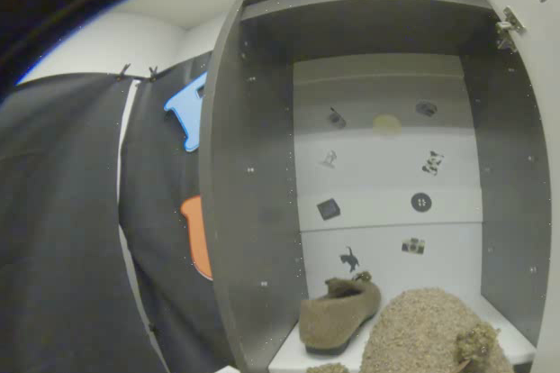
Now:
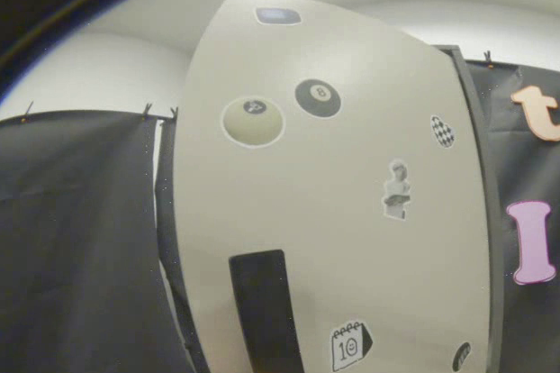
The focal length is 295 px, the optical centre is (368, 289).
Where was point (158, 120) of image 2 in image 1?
[134, 80]
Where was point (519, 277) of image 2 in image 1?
hidden
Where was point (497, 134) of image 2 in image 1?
hidden
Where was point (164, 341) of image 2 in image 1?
[124, 326]
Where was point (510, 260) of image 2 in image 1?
hidden
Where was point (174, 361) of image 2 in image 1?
[136, 349]
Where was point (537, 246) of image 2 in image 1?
hidden
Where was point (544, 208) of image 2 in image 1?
out of view
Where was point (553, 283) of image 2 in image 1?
out of view
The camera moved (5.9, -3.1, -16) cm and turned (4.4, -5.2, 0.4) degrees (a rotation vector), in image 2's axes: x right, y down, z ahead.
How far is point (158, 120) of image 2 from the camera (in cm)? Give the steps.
Match in image 1: (134, 80)
Lens distortion: too large to triangulate
Depth ≈ 91.7 cm
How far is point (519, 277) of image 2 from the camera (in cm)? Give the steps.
Match in image 1: hidden, so can't triangulate
Depth ≈ 89.7 cm
